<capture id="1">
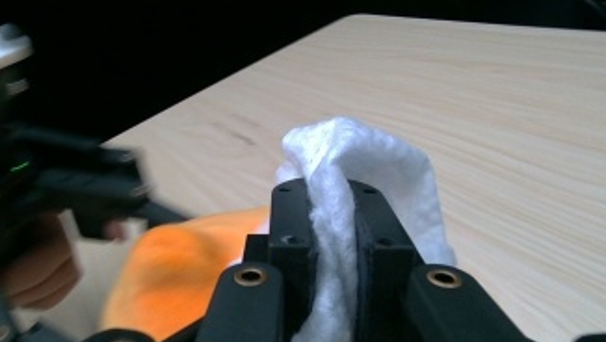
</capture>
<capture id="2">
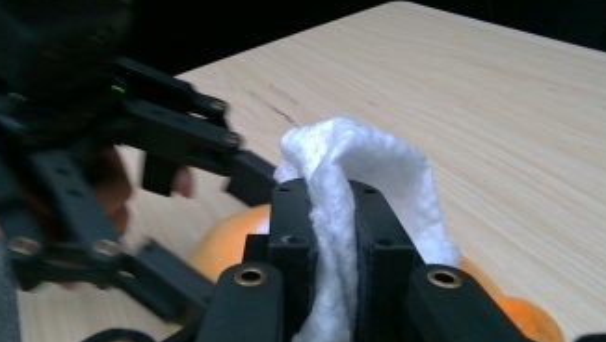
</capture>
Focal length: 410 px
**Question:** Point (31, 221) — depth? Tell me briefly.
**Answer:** Estimated at 120mm.

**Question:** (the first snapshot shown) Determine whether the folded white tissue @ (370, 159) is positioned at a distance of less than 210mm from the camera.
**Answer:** Yep.

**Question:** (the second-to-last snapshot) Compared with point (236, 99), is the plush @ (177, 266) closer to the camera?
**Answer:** Yep.

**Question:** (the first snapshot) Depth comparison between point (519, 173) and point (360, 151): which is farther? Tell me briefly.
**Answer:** The more distant is point (519, 173).

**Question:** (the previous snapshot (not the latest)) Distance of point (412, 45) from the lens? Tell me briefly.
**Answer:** Around 522mm.

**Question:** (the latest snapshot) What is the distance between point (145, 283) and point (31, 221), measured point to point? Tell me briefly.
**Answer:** Around 40mm, point to point.

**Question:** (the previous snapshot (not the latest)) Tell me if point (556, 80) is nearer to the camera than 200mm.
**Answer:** Nope.

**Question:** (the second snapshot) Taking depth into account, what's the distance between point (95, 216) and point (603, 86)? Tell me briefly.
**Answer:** roughly 464mm

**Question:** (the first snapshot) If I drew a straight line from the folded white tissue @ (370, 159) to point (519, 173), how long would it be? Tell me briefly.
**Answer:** Roughly 221mm in a straight line.

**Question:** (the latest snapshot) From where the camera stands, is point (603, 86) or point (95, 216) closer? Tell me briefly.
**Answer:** Point (95, 216) sits closer.

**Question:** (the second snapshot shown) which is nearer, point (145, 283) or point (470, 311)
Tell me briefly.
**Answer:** Point (470, 311) is in front.

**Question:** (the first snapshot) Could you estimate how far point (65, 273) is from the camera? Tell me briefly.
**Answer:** About 205mm from the camera.

